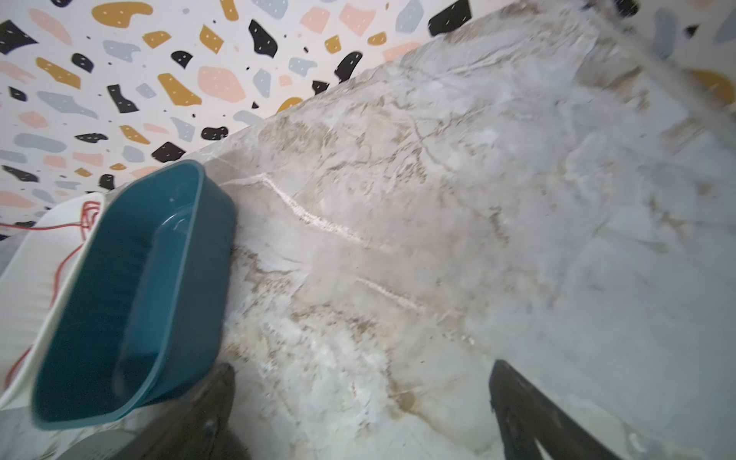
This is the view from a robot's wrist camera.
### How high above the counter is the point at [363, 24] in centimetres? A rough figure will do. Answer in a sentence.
Its height is 4 centimeters.

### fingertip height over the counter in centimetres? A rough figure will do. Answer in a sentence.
I'd estimate 12 centimeters.

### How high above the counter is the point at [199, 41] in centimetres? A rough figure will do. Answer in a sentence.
Its height is 11 centimeters.

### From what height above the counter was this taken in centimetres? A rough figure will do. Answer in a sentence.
It's 22 centimeters up.

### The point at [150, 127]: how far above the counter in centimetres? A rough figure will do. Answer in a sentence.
It's 5 centimeters up.

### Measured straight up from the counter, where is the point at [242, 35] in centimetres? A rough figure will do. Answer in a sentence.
Its height is 9 centimeters.

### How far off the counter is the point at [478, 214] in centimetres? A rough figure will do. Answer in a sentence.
Its height is 0 centimeters.

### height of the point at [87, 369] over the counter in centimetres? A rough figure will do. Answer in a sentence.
It's 4 centimeters up.

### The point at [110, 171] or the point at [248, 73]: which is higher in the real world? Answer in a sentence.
The point at [248, 73] is higher.

